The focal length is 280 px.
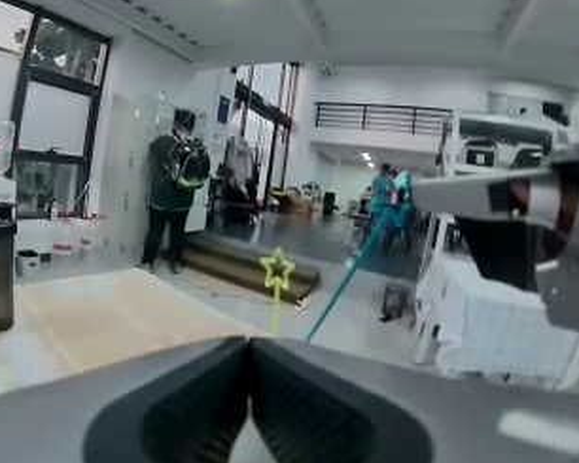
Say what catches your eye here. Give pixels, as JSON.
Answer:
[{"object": "yellow star", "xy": [277, 271]}, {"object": "teal stick", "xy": [343, 284]}]

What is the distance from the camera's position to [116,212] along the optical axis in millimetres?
2565

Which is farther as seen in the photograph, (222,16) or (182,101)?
(182,101)

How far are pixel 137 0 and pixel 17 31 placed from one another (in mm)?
1269

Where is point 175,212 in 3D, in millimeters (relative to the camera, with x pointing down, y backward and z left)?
(-172, -2634, 1111)

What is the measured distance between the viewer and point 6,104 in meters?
1.690

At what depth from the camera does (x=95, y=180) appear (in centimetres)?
266.9

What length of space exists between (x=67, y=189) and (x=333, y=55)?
3.404 m

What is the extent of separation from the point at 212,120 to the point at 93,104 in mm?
1896

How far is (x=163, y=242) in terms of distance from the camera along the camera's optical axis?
297.9 cm

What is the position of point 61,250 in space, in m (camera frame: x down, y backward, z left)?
(0.236, -2.193, 2.123)

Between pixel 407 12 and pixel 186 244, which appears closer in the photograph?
pixel 407 12

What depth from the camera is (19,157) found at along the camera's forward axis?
1.976 m

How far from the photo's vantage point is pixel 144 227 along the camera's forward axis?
2825 mm

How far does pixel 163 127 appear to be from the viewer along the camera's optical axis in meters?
2.749

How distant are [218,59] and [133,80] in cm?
118.1

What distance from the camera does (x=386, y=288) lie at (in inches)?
109.70

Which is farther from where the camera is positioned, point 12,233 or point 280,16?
point 280,16
